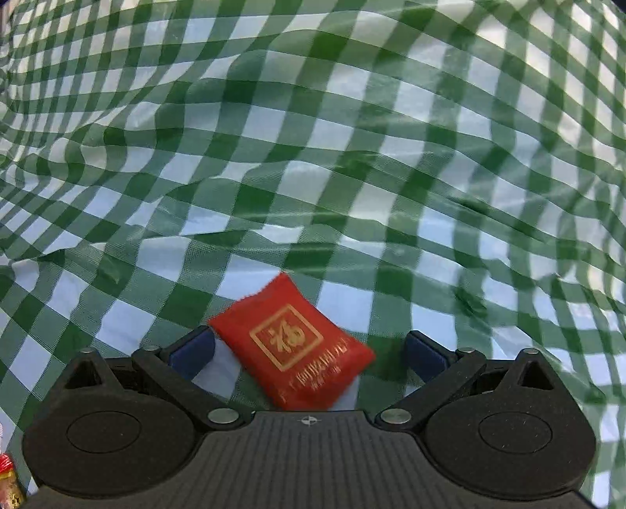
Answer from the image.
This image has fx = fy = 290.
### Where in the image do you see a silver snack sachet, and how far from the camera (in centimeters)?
I can't answer that: there isn't a silver snack sachet in the photo.

### Point to a red packet, then give the depth in centimeters.
column 292, row 345, 14.2 cm

### distance the surface at column 219, row 309 and the surface at column 524, row 352
Report lengths in centimeters. Tell me briefly.
15.2 cm or so.

### how far away is the surface at column 306, row 112 from the camera in this shot
Report lengths in centimeters. Tell me briefly.
I'd estimate 22.7 cm.

